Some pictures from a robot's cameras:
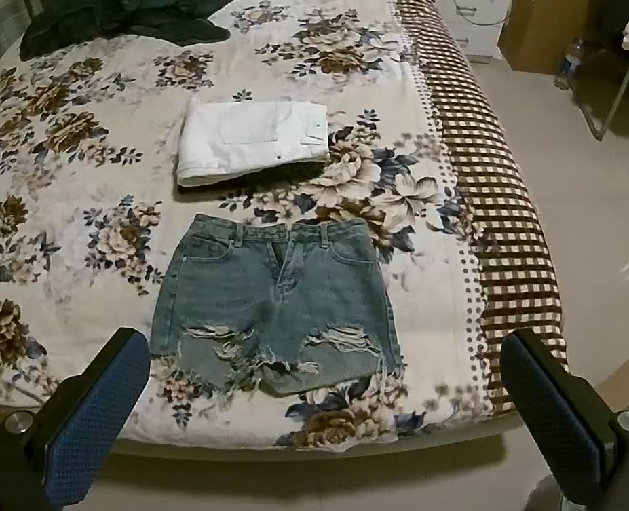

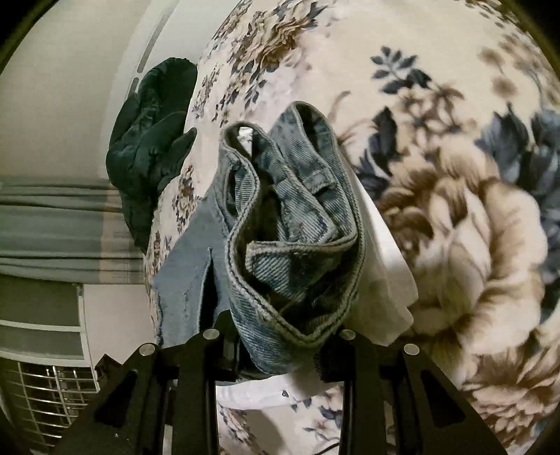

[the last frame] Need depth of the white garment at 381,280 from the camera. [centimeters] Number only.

10.2

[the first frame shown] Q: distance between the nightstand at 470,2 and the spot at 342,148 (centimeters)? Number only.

126.6

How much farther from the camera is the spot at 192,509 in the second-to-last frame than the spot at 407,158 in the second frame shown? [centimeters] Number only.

80.2

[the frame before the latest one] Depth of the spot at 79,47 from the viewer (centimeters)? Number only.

114.1

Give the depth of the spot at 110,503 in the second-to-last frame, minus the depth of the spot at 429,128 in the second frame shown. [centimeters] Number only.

80.0

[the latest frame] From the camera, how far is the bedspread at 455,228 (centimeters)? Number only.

8.7

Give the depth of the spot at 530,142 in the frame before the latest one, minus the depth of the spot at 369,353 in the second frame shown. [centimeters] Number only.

152.8

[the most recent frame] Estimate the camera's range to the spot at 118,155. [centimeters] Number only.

62.0

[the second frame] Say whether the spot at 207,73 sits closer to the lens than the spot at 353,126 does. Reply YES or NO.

NO.

